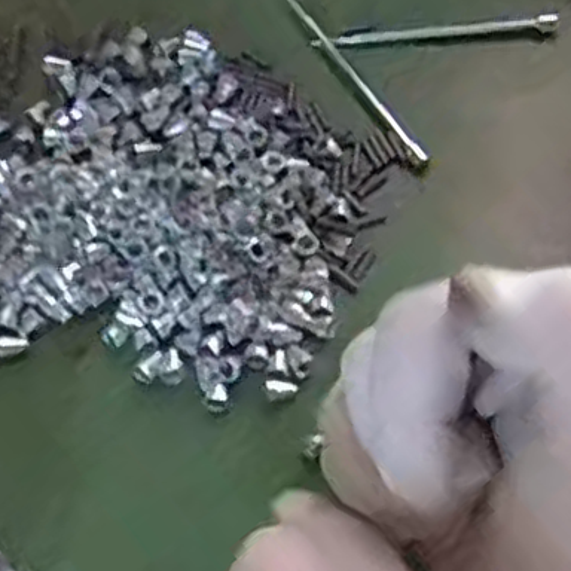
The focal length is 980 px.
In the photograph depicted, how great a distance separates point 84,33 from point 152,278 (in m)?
0.104

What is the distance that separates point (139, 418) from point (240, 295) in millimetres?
50

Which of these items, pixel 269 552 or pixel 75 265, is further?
pixel 75 265

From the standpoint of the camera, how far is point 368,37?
361 mm

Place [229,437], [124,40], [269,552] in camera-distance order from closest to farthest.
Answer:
1. [269,552]
2. [229,437]
3. [124,40]

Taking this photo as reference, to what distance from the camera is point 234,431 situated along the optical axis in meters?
0.309

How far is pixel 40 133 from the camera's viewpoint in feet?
1.155

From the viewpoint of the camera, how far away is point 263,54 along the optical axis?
0.360 meters

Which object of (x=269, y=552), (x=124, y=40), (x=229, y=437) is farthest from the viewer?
(x=124, y=40)

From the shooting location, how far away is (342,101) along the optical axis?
1.148 ft

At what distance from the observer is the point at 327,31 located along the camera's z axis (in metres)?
0.362

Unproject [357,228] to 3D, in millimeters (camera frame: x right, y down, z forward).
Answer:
(24, -19, 328)

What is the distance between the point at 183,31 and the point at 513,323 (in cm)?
20.4

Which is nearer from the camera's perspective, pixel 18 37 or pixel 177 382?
pixel 177 382

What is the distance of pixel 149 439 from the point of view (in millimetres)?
311

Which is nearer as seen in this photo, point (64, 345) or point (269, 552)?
point (269, 552)

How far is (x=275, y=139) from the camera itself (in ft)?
1.118

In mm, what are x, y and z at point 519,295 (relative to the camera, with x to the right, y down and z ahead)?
(50, 2, 207)

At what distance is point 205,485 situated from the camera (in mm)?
306

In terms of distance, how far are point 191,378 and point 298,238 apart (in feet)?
0.187

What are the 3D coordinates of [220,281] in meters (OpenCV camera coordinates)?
(-0.021, -0.001, 0.321)

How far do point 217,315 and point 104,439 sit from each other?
0.168 ft

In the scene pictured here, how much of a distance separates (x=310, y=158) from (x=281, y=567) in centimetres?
15.1
